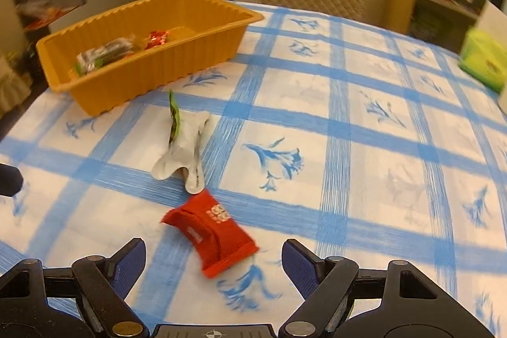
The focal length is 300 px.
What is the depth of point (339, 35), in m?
0.449
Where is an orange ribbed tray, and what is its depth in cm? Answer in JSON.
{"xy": [175, 58], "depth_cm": 32.5}
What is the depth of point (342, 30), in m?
0.465
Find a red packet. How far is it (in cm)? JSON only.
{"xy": [214, 236], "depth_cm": 19.4}
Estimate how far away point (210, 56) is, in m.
0.358
